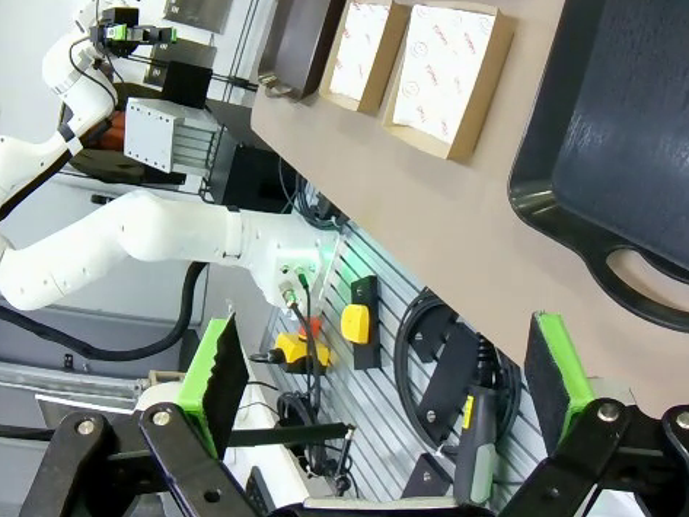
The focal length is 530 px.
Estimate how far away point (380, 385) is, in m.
0.79
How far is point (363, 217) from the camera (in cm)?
63.7
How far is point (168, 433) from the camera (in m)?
0.09
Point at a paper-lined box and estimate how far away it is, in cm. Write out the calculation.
Position in the image: (456, 44)
Opposite edges: (428, 152), (467, 3)
Size in pixels = √((467 - 428)² + (152 - 3)²) = 154 px
Real size ≈ 15.6 cm
Depth = focal length × real size / size in pixels = 530 × 15.6 / 154 = 53.7 cm
